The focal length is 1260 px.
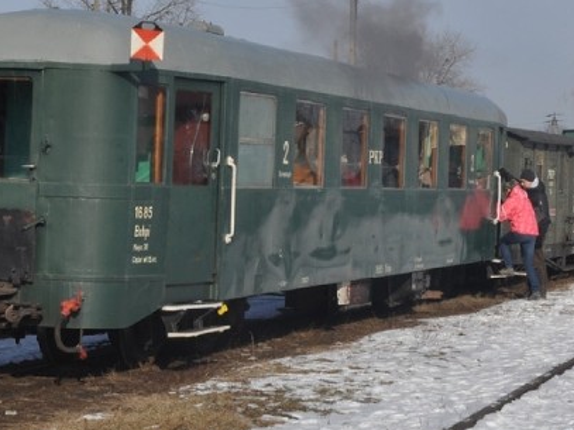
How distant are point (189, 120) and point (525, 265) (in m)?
9.64

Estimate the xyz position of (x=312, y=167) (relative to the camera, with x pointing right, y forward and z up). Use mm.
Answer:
(259, 12922, 492)

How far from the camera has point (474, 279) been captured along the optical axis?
2033cm

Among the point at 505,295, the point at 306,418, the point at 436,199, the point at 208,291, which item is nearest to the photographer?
the point at 306,418

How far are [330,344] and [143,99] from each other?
453 centimetres

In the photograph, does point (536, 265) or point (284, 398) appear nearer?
point (284, 398)

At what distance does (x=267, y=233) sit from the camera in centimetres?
1203

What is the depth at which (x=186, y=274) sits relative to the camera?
1092 cm

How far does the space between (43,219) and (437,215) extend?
25.2 feet

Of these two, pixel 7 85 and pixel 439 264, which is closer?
pixel 7 85

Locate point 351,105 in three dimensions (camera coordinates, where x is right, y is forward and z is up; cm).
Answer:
(71, 1373, 120)

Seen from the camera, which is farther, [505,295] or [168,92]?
[505,295]

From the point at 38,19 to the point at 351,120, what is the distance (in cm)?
447

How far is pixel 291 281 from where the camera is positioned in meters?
12.7

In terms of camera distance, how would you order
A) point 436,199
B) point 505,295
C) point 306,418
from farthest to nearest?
point 505,295 > point 436,199 > point 306,418

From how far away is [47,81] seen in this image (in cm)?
1018

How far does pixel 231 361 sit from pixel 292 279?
3.42 ft

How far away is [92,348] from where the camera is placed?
12640 millimetres

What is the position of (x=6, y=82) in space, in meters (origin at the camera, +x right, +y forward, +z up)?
(-2.34, 10.39, 1.10)

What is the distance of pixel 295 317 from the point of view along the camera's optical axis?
52.5 ft

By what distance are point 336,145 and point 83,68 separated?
3992mm

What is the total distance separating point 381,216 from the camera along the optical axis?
48.5 feet

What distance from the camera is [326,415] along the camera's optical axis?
31.4ft
